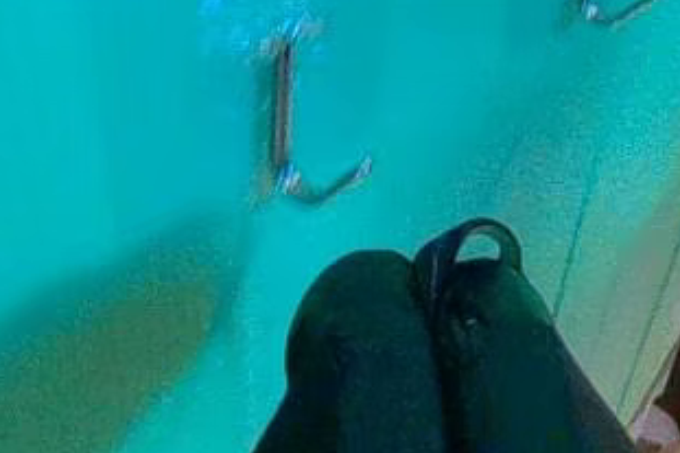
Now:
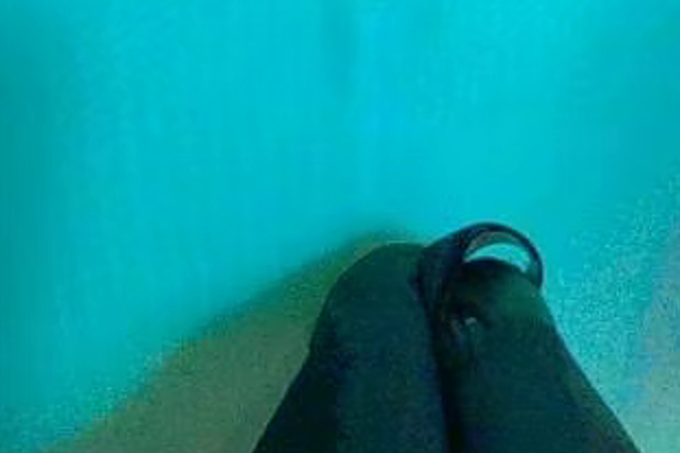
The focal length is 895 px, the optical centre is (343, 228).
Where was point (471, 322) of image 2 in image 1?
on the gripper
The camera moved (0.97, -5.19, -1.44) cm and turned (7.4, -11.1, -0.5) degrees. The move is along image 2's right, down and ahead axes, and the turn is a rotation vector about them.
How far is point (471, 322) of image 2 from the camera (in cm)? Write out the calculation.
Same point in image 1: it moves with the camera, so can't triangulate
Estimated depth ≈ 8.5 cm
